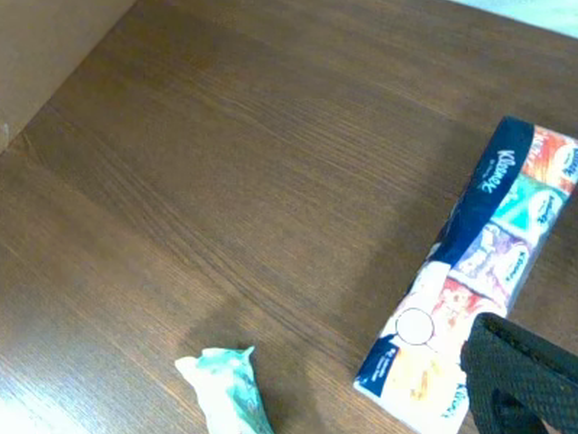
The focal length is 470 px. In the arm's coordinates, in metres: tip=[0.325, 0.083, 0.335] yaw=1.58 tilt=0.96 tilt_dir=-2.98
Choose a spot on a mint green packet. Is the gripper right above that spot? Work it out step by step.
Mint green packet: pixel (218, 375)
Spot straight below the gripper: (322, 403)
Offset right in the image ≈ -0.080 m
Offset up in the image ≈ 0.020 m
Image right, in the arm's axes = (cos(yaw), sin(yaw)) = (cos(1.58), sin(1.58)) = (-0.009, 1.000)
Image up, in the arm's axes = (-sin(yaw), cos(yaw)) = (-1.000, -0.009)
Move = offset right · image right + offset up · image up = -0.080 · (-0.009, 1.000) + 0.020 · (-1.000, -0.009) = (-0.019, -0.080) m
Goal = tip + move = (0.325, 0.083) + (-0.019, -0.080) = (0.306, 0.003) m
Distance to move = √((-0.019)² + (-0.080)²) = 0.082 m
Lined up (within 0.02 m)? 0.082 ≥ 0.02, so no
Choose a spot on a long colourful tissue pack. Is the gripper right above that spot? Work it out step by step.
Long colourful tissue pack: pixel (533, 161)
Spot straight below the gripper: (322, 403)
Offset right in the image ≈ 0.189 m
Offset up in the image ≈ 0.176 m
Image right, in the arm's axes = (cos(yaw), sin(yaw)) = (cos(1.58), sin(1.58)) = (-0.009, 1.000)
Image up, in the arm's axes = (-sin(yaw), cos(yaw)) = (-1.000, -0.009)
Move = offset right · image right + offset up · image up = 0.189 · (-0.009, 1.000) + 0.176 · (-1.000, -0.009) = (-0.178, 0.187) m
Goal = tip + move = (0.325, 0.083) + (-0.178, 0.187) = (0.147, 0.270) m
Distance to move = √((-0.178)² + 0.187²) = 0.258 m
Lined up (within 0.02 m)? 0.258 ≥ 0.02, so no
